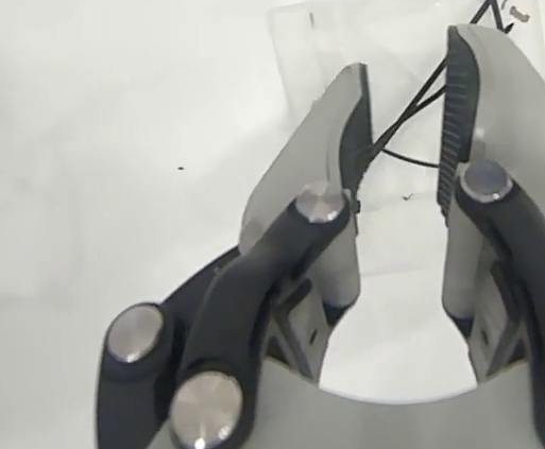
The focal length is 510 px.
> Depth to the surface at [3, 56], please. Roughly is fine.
22 centimeters
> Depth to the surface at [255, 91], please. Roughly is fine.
20 centimeters
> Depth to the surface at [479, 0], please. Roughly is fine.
16 centimeters
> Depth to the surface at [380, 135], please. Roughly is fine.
19 centimeters
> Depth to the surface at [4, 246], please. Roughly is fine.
26 centimeters
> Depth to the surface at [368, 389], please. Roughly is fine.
25 centimeters
